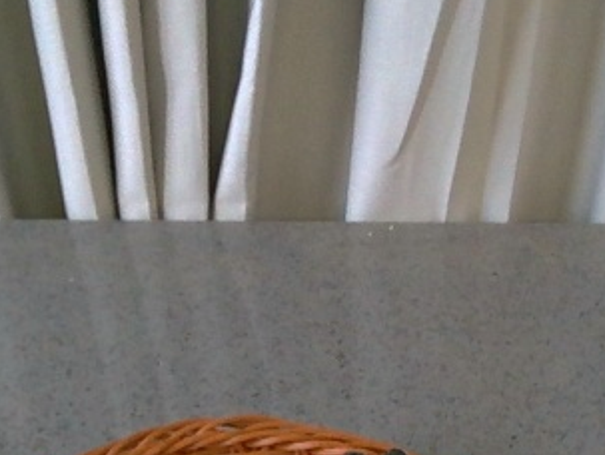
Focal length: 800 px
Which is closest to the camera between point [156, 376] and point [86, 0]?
It looks like point [156, 376] is nearer.
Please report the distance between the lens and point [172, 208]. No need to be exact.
Maybe 605 mm.
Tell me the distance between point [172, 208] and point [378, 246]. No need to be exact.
roughly 158 mm
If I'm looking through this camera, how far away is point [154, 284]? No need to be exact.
Approximately 537 mm.
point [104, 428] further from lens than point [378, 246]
nope
